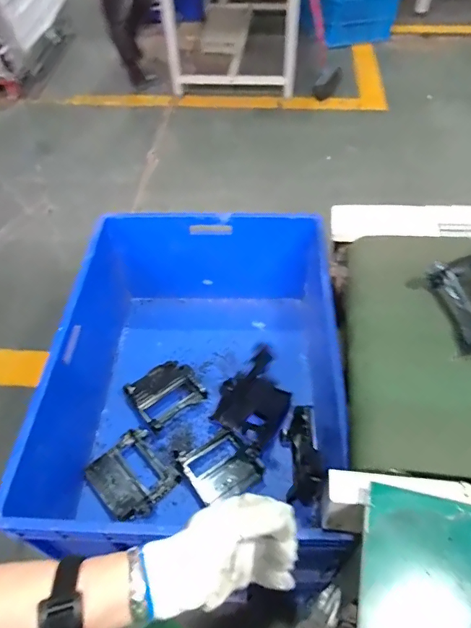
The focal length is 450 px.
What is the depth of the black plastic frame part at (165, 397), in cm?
123.1
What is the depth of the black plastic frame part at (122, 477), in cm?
108.3
